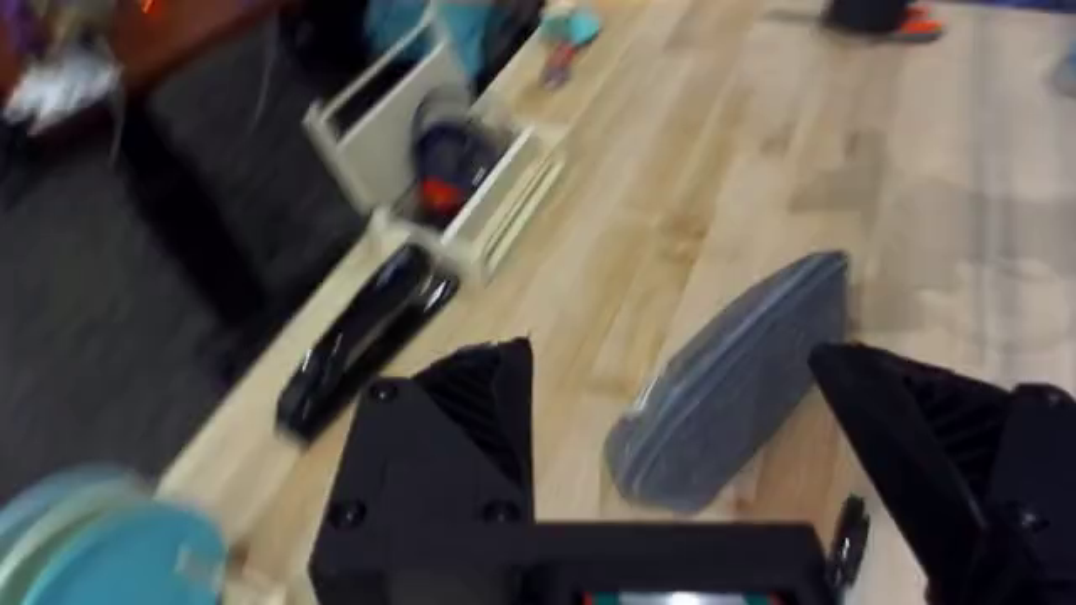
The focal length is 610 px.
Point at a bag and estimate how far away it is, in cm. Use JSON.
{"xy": [732, 387], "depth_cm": 37.0}
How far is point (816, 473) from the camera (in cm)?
41.6
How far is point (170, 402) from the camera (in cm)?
158.3
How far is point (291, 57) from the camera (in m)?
2.539
